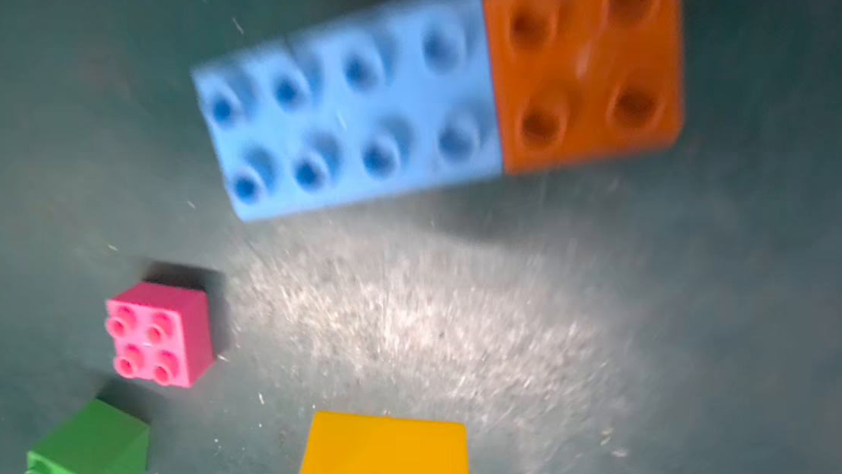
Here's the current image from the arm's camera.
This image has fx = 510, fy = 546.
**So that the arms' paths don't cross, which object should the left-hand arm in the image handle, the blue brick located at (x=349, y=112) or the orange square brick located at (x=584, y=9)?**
the blue brick

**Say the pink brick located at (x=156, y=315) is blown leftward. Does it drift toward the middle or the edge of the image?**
the edge

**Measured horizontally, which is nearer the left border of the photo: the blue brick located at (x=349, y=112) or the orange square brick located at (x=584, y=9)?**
the blue brick

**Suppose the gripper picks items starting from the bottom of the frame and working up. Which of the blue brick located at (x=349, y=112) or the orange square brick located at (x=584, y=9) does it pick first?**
the blue brick

